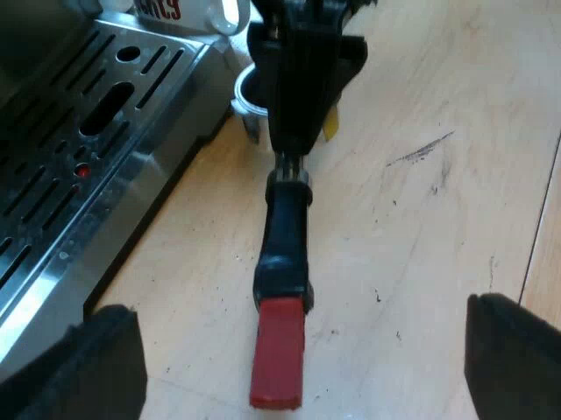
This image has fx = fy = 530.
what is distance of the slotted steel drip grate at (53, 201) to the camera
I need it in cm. Maybe 33.9 cm.
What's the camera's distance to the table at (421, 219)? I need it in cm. That's 37.8 cm.
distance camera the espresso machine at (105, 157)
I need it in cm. Depth: 35.7 cm.
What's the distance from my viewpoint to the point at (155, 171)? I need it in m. I'd estimate 0.369 m.
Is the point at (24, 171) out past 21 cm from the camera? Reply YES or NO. YES
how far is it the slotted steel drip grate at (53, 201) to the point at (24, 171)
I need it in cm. ~3.6 cm
